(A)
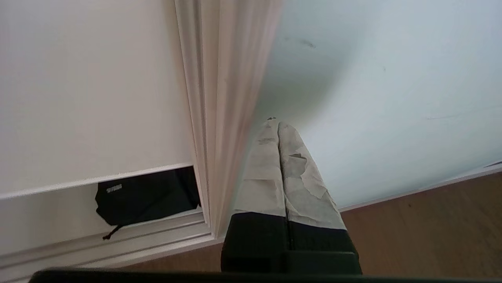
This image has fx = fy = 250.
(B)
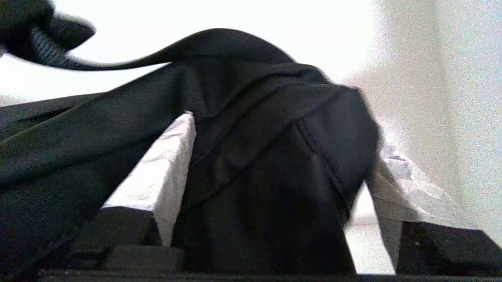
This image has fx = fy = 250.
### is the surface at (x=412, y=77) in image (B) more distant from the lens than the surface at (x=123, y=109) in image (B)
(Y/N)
Y

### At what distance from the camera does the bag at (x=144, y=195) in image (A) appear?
Approximately 77.7 cm

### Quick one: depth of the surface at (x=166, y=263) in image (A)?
Approximately 83.6 cm

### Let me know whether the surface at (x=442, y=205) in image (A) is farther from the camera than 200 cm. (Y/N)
N

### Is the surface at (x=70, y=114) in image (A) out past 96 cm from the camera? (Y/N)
N

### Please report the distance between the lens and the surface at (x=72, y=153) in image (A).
Approximately 40.5 cm

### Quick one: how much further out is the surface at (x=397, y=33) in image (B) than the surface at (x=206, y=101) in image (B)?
Approximately 21.6 cm

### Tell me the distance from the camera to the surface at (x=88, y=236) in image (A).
Approximately 77.5 cm

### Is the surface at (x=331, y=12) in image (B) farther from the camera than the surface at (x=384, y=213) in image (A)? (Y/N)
N

